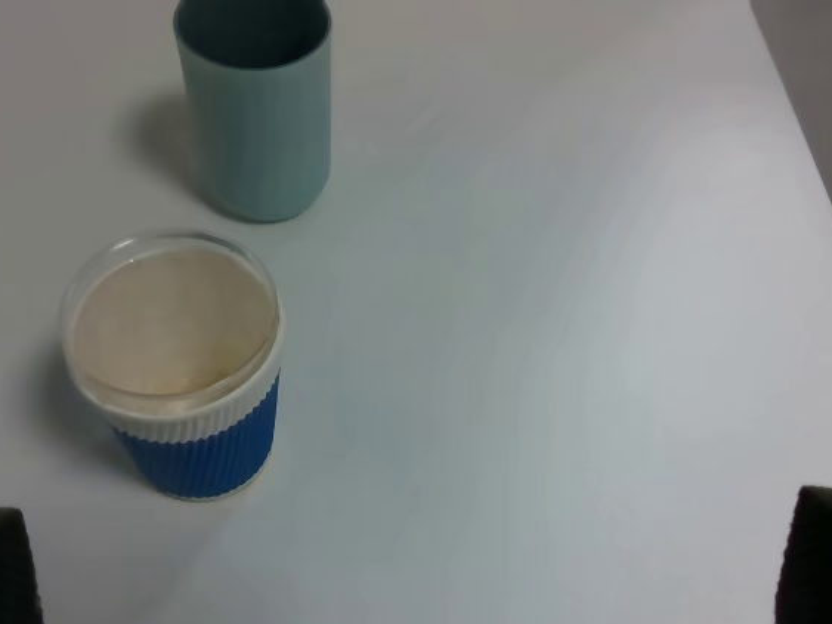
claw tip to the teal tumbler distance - 12.0 inches
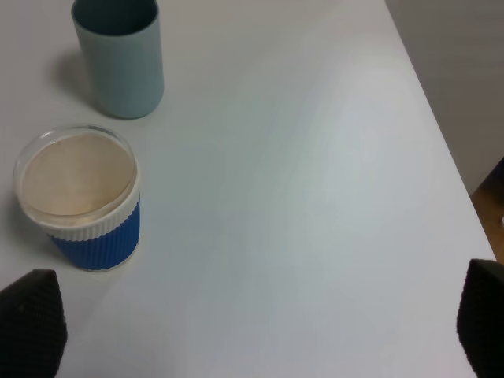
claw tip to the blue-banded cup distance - 7.9 inches
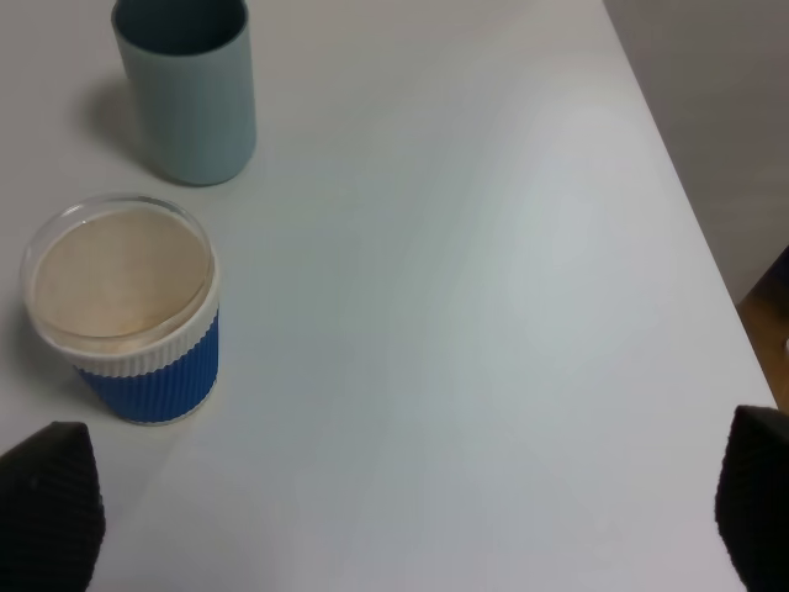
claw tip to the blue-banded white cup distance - 9.8 inches
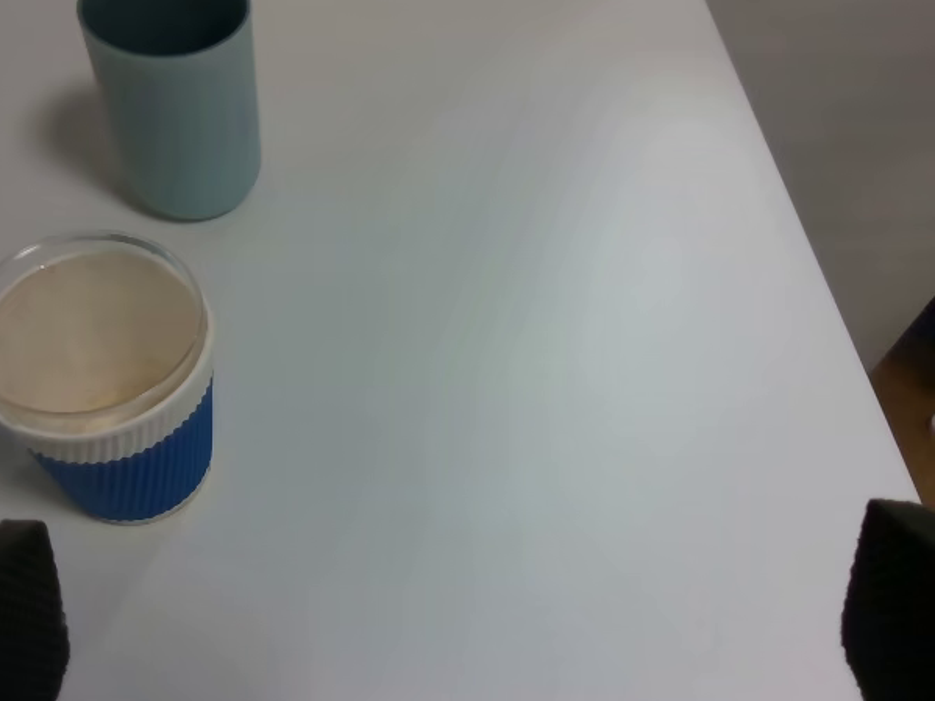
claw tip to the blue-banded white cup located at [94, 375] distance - 9.8 inches
